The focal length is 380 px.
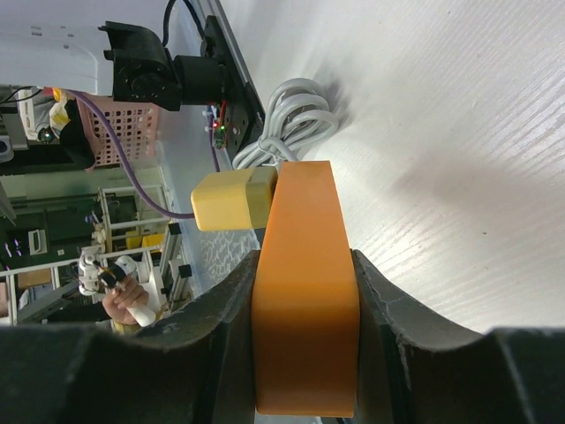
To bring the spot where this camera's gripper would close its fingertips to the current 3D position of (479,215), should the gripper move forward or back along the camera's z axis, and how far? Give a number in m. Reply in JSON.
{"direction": "forward", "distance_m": 0.065}

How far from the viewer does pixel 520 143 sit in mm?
188

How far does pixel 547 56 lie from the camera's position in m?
0.172

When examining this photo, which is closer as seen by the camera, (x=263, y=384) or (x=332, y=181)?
(x=263, y=384)

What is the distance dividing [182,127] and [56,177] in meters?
5.229

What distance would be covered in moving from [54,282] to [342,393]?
157.06 inches

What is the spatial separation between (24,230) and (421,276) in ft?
17.676

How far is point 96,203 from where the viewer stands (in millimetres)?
5149

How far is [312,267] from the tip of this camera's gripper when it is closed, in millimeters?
31

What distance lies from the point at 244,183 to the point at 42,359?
0.181 metres

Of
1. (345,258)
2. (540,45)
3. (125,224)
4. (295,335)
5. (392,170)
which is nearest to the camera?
(295,335)

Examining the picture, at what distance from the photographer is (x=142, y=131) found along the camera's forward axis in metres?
0.949

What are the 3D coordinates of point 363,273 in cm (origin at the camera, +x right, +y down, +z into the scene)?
(2.4, 1.8, 11.2)

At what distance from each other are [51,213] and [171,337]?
559.5cm

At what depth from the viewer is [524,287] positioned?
0.196m

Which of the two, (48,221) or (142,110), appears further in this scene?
(48,221)

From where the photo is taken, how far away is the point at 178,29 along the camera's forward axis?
70.6 cm

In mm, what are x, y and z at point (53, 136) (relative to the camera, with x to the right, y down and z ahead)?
(-536, -178, 933)

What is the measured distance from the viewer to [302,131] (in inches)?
13.07

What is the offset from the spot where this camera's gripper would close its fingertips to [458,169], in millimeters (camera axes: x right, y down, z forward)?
(97, -43, 74)

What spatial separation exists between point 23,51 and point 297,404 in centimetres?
43.4

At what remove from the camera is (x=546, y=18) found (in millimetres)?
170

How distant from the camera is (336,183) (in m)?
0.338

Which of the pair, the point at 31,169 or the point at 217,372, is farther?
the point at 31,169

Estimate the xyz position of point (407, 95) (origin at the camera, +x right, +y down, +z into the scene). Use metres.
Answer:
(0.085, -0.078, 0.252)

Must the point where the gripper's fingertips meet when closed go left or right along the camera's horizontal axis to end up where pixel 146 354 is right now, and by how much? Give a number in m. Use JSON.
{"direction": "left", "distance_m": 0.025}

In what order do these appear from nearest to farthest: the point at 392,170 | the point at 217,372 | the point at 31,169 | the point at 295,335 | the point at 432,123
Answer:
the point at 217,372 < the point at 295,335 < the point at 432,123 < the point at 392,170 < the point at 31,169
